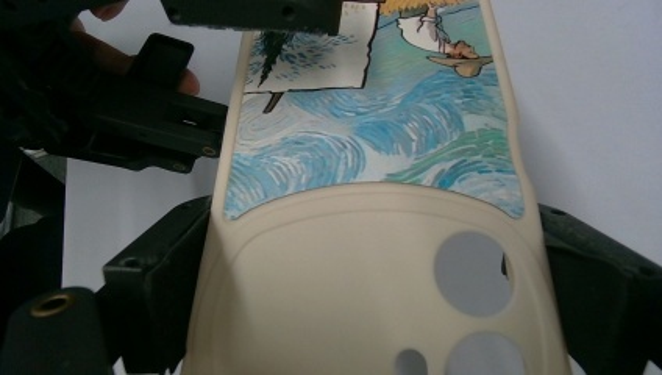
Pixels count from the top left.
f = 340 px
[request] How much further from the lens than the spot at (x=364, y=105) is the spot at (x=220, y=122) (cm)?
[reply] About 4.6 cm further away.
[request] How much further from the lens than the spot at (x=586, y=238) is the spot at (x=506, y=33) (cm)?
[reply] About 16.0 cm further away.
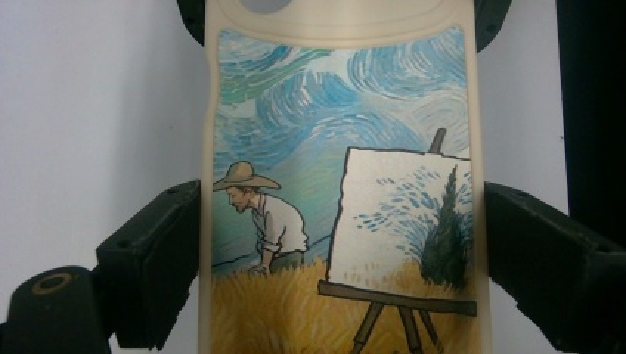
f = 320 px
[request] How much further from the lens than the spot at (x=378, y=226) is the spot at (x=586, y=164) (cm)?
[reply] About 13.4 cm further away.
